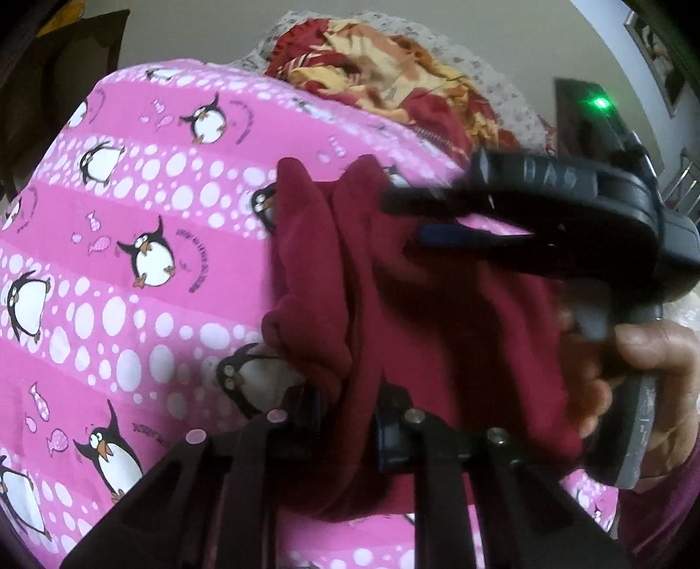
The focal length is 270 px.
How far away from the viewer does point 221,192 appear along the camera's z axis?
19.5 cm

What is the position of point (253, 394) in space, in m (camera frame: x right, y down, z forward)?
(-0.054, 0.060, 0.144)

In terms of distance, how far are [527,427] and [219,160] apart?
0.327 metres

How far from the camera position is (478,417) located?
160mm

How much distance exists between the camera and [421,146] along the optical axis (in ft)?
1.230

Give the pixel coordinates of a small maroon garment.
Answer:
(393, 306)

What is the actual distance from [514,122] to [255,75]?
3.027ft

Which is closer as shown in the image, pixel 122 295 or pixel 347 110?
pixel 122 295

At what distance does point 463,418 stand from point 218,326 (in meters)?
0.176

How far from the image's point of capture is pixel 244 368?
0.151 meters

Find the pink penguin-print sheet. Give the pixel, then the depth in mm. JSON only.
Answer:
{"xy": [131, 219], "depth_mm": 152}

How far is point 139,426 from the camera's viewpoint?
0.338 ft

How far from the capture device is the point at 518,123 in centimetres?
69.9

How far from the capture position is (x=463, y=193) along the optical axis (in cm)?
9.8

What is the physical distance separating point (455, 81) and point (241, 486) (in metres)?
0.955

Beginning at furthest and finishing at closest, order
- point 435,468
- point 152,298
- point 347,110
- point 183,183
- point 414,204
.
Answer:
point 347,110 > point 183,183 > point 152,298 > point 414,204 > point 435,468

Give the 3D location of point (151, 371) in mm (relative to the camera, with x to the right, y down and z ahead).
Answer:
(-114, 46, 123)

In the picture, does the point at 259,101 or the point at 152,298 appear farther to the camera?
the point at 259,101

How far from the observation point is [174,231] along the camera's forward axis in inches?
6.66
